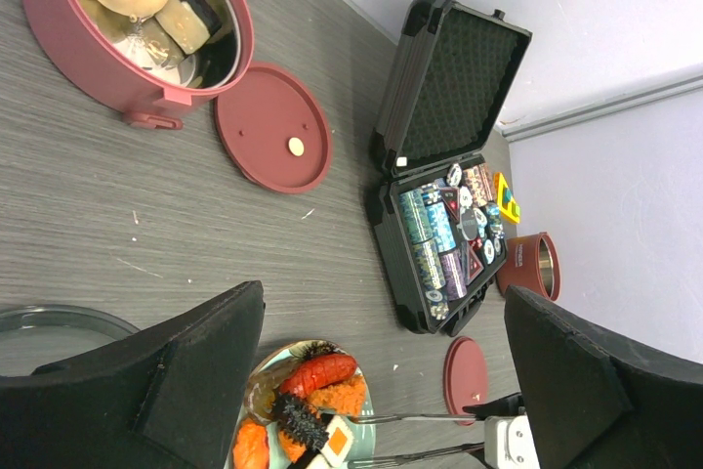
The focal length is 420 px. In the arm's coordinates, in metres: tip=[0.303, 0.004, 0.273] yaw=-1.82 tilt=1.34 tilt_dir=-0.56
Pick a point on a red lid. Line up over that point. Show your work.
Red lid: pixel (267, 111)
Going straight down, the gripper lands at: (101, 331)
Offset right in the image ≈ 0.110 m
Offset up in the image ≈ 0.238 m
Image right, in the arm's axes = (cos(yaw), sin(yaw)) = (cos(-1.82), sin(-1.82)) = (-0.247, -0.969)
Image up, in the arm's axes = (-sin(yaw), cos(yaw)) = (0.969, -0.247)
Move = offset right × image right + offset up × image up = 0.110 × (-0.247, -0.969) + 0.238 × (0.969, -0.247) = (0.203, -0.165) m
New position = tip + move = (0.303, 0.004) + (0.203, -0.165) = (0.506, -0.161) m
Length of the move = √(0.203² + (-0.165)²) = 0.262 m
Lined up already (within 0.02 m)? 0.262 ≥ 0.02, so no
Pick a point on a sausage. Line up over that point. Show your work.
Sausage: pixel (330, 368)
Going straight down, the gripper lands at: (101, 331)
Offset right in the image ≈ 0.199 m
Offset up in the image ≈ -0.023 m
Image right, in the arm's axes = (cos(yaw), sin(yaw)) = (cos(-1.82), sin(-1.82)) = (-0.247, -0.969)
Image up, in the arm's axes = (-sin(yaw), cos(yaw)) = (0.969, -0.247)
Move = offset right × image right + offset up × image up = 0.199 × (-0.247, -0.969) + (-0.023) × (0.969, -0.247) = (-0.071, -0.187) m
New position = tip + move = (0.303, 0.004) + (-0.071, -0.187) = (0.232, -0.183) m
Length of the move = √((-0.071)² + (-0.187)²) = 0.200 m
Lined up already (within 0.02 m)? 0.200 ≥ 0.02, so no
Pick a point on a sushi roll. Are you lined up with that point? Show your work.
Sushi roll: pixel (192, 31)
Going straight down, the gripper lands at: (101, 331)
Offset right in the image ≈ 0.007 m
Offset up in the image ≈ 0.249 m
Image right, in the arm's axes = (cos(yaw), sin(yaw)) = (cos(-1.82), sin(-1.82)) = (-0.247, -0.969)
Image up, in the arm's axes = (-sin(yaw), cos(yaw)) = (0.969, -0.247)
Move = offset right × image right + offset up × image up = 0.007 × (-0.247, -0.969) + 0.249 × (0.969, -0.247) = (0.240, -0.068) m
New position = tip + move = (0.303, 0.004) + (0.240, -0.068) = (0.543, -0.064) m
Length of the move = √(0.240² + (-0.068)²) = 0.249 m
Lined up (within 0.02 m)? 0.249 ≥ 0.02, so no
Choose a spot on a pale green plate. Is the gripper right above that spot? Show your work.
Pale green plate: pixel (362, 451)
Going straight down, the gripper lands at: (101, 331)
Offset right in the image ≈ 0.276 m
Offset up in the image ≈ -0.111 m
Image right, in the arm's axes = (cos(yaw), sin(yaw)) = (cos(-1.82), sin(-1.82)) = (-0.247, -0.969)
Image up, in the arm's axes = (-sin(yaw), cos(yaw)) = (0.969, -0.247)
Move = offset right × image right + offset up × image up = 0.276 × (-0.247, -0.969) + (-0.111) × (0.969, -0.247) = (-0.176, -0.240) m
New position = tip + move = (0.303, 0.004) + (-0.176, -0.240) = (0.127, -0.236) m
Length of the move = √((-0.176)² + (-0.240)²) = 0.298 m
Lined up (within 0.02 m)? 0.298 ≥ 0.02, so no
